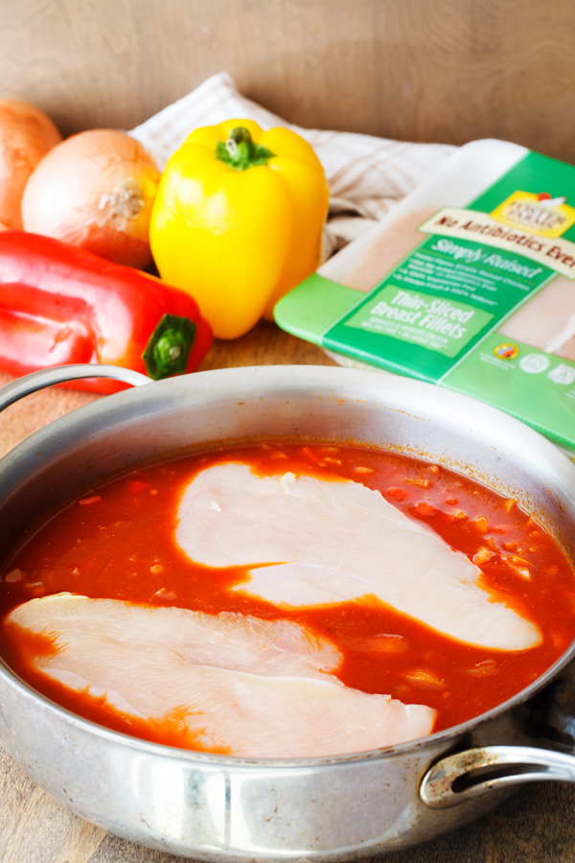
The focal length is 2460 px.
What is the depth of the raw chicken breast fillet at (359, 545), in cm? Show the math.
Endpoints: (181, 549), (531, 623)
True size ~ 16.2 cm
Apparent size = sqrt((531 - 181)**2 + (623 - 549)**2) = 358 px
Distance from the camera = focal length * true size / apparent size = 2460 * 16.2 / 358 = 111.3 cm
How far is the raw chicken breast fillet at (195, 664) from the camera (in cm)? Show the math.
Endpoints: (35, 658), (436, 713)
True size ~ 17.5 cm
Apparent size = sqrt((436 - 35)**2 + (713 - 658)**2) = 405 px
Distance from the camera = focal length * true size / apparent size = 2460 * 17.5 / 405 = 106.3 cm
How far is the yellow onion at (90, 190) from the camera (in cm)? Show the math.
Endpoints: (116, 130), (116, 263)
True size ~ 7.1 cm
Apparent size = 263 - 130 = 133 px
Distance from the camera = focal length * true size / apparent size = 2460 * 7.1 / 133 = 131.3 cm
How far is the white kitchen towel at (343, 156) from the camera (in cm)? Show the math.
Endpoints: (135, 127), (391, 209)
True size ~ 15.0 cm
Apparent size = sqrt((391 - 135)**2 + (209 - 127)**2) = 269 px
Distance from the camera = focal length * true size / apparent size = 2460 * 15.0 / 269 = 137.2 cm
